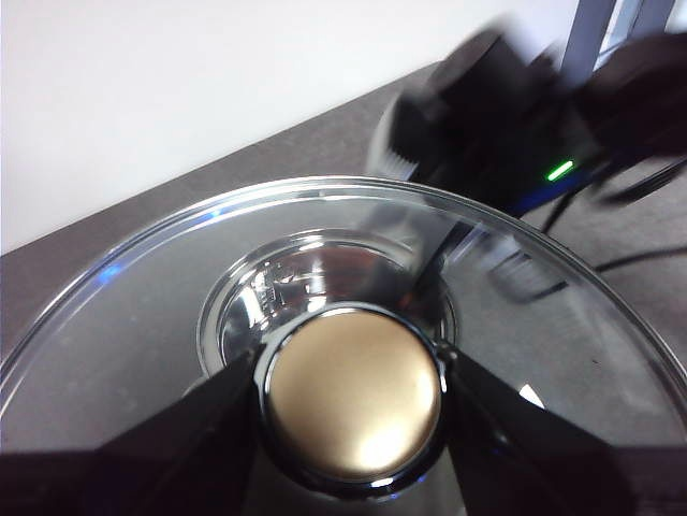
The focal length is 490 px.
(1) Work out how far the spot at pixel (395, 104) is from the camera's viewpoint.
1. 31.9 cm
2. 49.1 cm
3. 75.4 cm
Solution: 1. 31.9 cm
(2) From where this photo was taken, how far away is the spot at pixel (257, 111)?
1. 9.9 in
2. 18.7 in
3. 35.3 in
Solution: 3. 35.3 in
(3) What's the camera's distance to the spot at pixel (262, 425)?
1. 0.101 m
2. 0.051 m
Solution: 1. 0.101 m
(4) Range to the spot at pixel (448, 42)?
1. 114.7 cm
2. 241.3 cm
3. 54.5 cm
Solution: 1. 114.7 cm
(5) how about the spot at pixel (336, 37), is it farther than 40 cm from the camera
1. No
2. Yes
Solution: 2. Yes
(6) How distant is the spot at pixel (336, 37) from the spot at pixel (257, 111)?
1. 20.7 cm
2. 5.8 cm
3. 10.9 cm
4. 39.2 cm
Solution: 1. 20.7 cm
